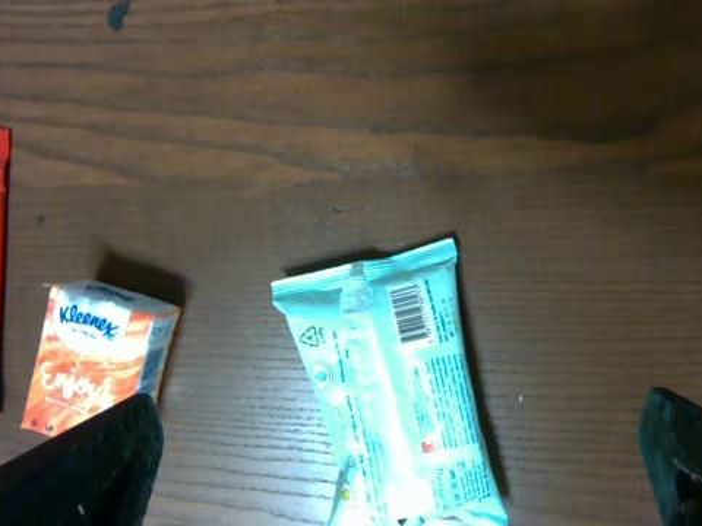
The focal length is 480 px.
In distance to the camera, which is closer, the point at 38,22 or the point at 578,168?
the point at 578,168

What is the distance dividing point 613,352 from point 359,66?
17.4 cm

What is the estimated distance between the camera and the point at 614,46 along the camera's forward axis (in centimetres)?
19.4

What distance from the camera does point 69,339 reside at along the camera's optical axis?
0.23 m

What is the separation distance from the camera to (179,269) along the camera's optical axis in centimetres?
24.5

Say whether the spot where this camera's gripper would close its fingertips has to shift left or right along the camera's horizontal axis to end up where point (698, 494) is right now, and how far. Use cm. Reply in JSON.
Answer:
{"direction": "right", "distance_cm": 5.3}

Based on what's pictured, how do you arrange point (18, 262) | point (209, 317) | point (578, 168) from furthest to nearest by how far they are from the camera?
point (18, 262) → point (209, 317) → point (578, 168)

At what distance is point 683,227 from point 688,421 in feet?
0.49

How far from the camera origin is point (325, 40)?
8.67 inches

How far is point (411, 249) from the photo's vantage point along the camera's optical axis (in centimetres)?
22.0

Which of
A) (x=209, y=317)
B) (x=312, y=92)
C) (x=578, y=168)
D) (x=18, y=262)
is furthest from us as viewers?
(x=18, y=262)

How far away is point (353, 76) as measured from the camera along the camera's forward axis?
219mm

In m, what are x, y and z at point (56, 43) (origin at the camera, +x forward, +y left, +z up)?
(0.249, 0.147, 0.111)

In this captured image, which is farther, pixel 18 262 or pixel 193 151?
pixel 18 262

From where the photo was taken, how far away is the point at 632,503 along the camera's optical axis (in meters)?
0.21

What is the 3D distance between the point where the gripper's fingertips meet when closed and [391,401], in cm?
11.0

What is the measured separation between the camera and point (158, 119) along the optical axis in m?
0.24

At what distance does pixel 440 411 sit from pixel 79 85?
237mm

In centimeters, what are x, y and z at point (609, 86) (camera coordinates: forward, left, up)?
(19.5, -11.2, 7.7)

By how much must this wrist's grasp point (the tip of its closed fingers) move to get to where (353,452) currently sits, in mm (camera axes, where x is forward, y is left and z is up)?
(110, 7, -47)

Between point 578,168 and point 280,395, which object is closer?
point 578,168

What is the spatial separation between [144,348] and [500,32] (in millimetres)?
214

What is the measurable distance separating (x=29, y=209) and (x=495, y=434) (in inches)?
10.32

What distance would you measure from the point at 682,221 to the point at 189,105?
9.19 inches

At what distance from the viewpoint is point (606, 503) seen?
210 mm

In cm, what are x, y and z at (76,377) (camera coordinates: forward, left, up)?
(22.5, 12.4, -5.2)

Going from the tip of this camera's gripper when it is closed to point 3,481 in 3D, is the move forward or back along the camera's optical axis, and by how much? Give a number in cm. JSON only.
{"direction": "back", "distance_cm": 3.0}
